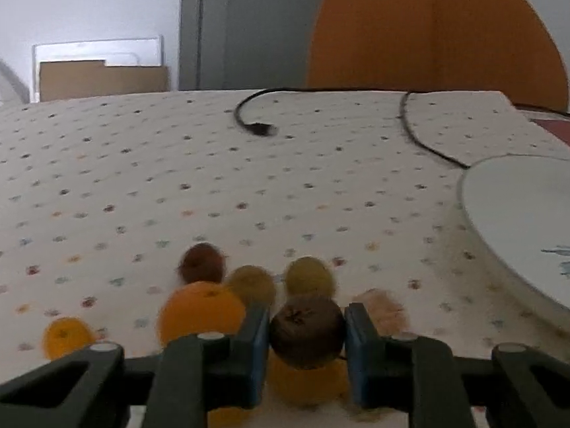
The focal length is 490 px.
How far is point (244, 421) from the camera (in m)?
0.187
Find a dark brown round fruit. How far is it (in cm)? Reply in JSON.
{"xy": [307, 329], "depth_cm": 13.3}
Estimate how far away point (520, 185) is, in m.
0.345
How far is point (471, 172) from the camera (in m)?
0.322
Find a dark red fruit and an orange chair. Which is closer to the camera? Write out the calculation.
Dark red fruit: at (201, 263), depth ≈ 24.6 cm
Orange chair: at (438, 35), depth ≈ 77.5 cm
Comparison: 24.6 < 77.5
Closer to the camera: dark red fruit
